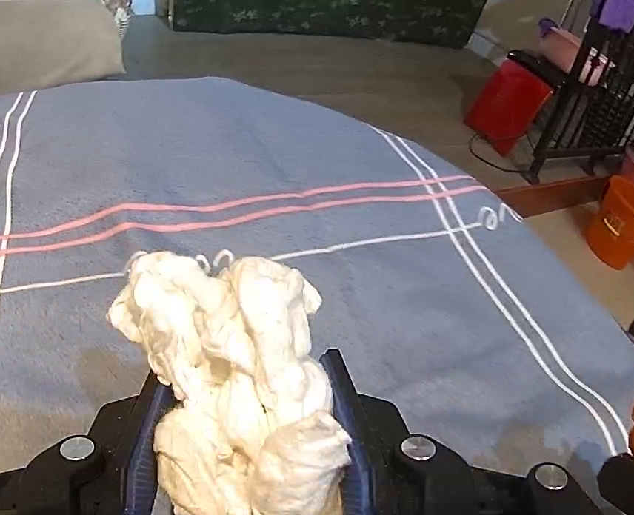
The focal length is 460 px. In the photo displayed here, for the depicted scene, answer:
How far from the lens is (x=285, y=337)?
97mm

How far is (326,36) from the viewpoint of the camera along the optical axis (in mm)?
2111

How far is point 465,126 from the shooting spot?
5.473 feet

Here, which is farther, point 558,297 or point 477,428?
point 558,297

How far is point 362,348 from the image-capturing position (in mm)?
237

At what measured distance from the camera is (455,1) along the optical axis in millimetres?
2292

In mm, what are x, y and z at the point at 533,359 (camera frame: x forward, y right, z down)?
(248, 132, 61)

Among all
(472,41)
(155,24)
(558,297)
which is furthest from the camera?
(472,41)

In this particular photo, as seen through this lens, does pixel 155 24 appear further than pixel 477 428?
Yes

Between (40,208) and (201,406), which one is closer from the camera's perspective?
(201,406)

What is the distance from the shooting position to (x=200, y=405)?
3.51 inches

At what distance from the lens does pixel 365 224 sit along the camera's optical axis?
0.301 m

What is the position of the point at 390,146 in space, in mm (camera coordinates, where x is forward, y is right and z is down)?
(374, 63, -93)

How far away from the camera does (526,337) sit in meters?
0.261

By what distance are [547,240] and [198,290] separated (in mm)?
1638

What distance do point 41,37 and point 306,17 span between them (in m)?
1.435

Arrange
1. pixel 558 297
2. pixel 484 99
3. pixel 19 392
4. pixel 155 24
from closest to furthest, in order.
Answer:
pixel 19 392, pixel 558 297, pixel 484 99, pixel 155 24

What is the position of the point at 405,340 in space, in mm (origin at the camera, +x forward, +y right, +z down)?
(245, 49, 45)

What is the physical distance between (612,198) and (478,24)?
5.460 ft

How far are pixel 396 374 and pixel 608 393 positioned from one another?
0.143m

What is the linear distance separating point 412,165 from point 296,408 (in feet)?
0.988

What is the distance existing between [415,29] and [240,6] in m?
1.033

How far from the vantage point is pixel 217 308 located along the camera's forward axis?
98 mm
